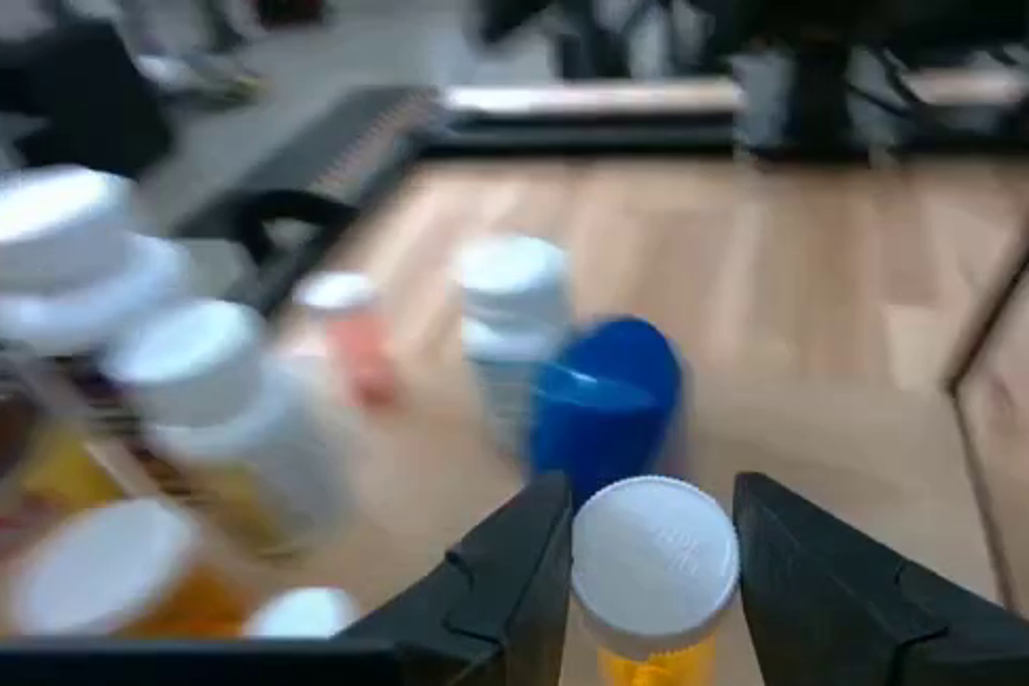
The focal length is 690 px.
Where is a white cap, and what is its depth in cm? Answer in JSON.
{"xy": [655, 540], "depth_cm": 10.1}
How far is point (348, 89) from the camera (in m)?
3.339
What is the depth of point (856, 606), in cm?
6.5
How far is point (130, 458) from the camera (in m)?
0.268
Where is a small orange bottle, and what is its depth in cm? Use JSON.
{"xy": [339, 295], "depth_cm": 29.9}
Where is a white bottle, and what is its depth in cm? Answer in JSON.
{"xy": [231, 426], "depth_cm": 23.1}
